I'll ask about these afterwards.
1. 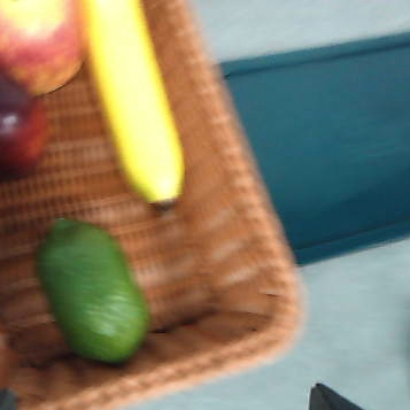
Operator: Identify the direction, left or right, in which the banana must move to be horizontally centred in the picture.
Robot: Right
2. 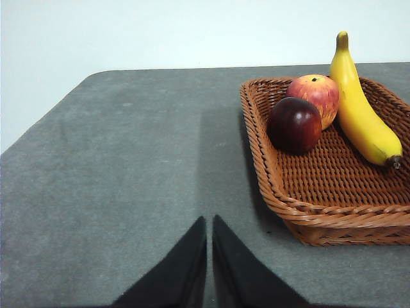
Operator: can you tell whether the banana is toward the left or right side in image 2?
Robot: Right
